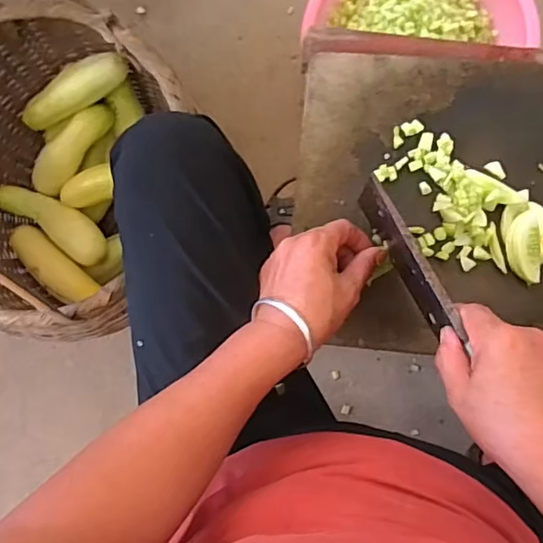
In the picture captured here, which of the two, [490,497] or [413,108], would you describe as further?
[413,108]

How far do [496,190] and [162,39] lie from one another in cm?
70.1

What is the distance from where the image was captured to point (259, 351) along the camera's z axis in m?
0.380

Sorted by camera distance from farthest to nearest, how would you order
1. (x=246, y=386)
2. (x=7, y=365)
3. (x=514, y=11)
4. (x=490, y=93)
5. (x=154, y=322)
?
(x=7, y=365) → (x=514, y=11) → (x=490, y=93) → (x=154, y=322) → (x=246, y=386)

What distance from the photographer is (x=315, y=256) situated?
418mm

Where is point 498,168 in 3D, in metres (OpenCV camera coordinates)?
(0.205, -0.091, 0.493)

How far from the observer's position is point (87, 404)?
86.1 cm

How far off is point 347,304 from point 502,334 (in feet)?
0.399

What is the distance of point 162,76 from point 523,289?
450 mm

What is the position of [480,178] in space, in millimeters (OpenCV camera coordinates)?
(186, -82, 487)

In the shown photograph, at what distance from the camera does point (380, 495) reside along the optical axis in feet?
1.167

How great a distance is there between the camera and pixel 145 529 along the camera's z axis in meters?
0.305

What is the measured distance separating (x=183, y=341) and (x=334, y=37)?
1.105 ft

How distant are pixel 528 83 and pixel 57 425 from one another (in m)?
0.813

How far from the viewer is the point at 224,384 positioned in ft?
1.191

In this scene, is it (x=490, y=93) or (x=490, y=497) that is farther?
(x=490, y=93)

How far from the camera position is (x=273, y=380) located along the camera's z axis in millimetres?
383

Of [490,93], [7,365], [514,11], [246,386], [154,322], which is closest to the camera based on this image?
[246,386]

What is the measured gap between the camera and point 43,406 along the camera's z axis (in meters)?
0.885

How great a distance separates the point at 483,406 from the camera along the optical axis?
1.089ft

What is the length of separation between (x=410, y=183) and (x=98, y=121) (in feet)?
1.654

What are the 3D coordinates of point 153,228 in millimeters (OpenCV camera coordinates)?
(-95, -34, 433)

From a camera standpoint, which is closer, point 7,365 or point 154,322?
point 154,322
